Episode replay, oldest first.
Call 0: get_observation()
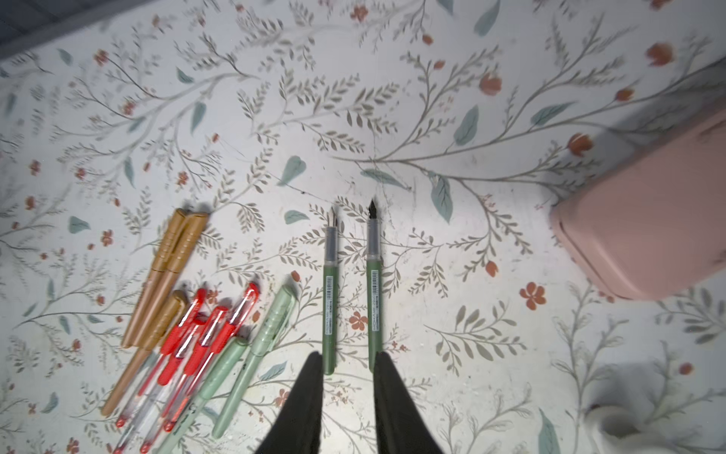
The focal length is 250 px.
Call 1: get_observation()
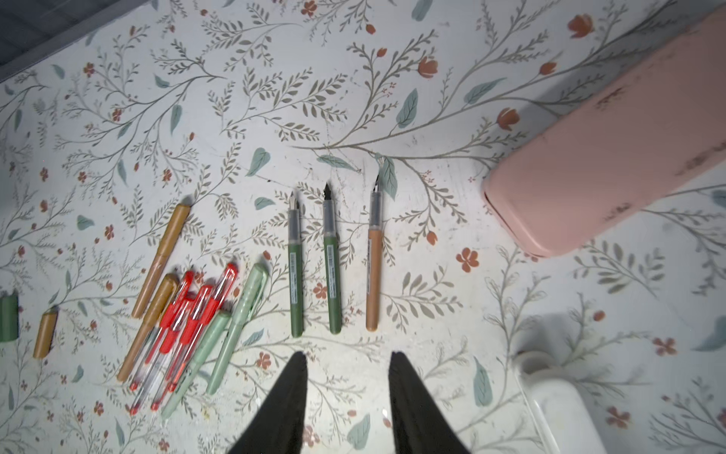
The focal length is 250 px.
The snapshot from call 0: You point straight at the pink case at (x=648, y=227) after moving 166 mm right and 21 mm up.
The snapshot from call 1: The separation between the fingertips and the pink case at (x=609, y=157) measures 187 mm.
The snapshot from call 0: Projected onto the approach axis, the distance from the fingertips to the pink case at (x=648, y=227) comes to 66 mm.
